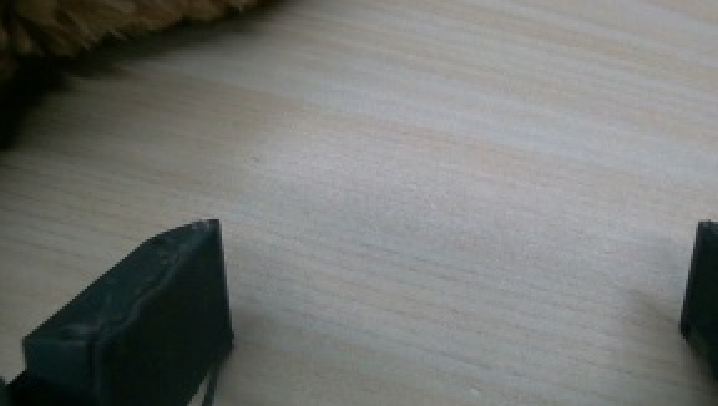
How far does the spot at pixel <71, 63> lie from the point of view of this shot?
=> 17.8 cm
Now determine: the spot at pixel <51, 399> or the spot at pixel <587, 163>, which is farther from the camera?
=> the spot at pixel <587, 163>
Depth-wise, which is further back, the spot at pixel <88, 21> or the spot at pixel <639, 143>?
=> the spot at pixel <88, 21>
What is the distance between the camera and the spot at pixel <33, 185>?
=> 15.7 cm
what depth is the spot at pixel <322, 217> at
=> 14.2 cm
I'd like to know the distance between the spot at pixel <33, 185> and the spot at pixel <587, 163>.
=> 15.1 cm
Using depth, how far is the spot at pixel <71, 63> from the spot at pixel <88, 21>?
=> 2.0 cm
